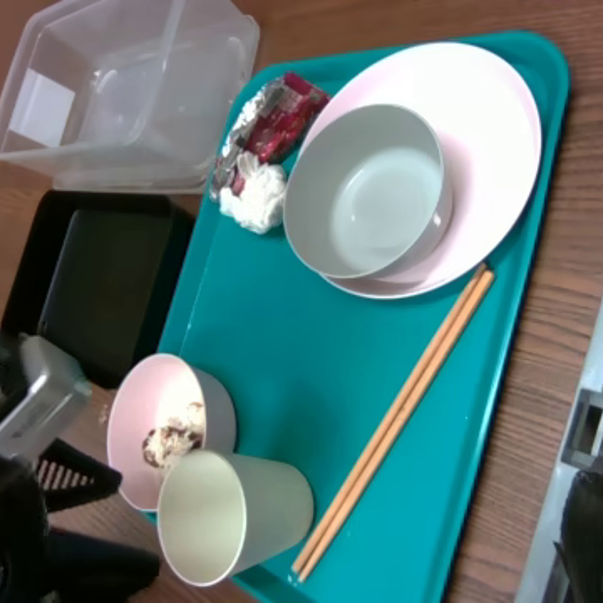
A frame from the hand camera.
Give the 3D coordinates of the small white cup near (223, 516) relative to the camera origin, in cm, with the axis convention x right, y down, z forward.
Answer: -5.0, 13.8, 34.5
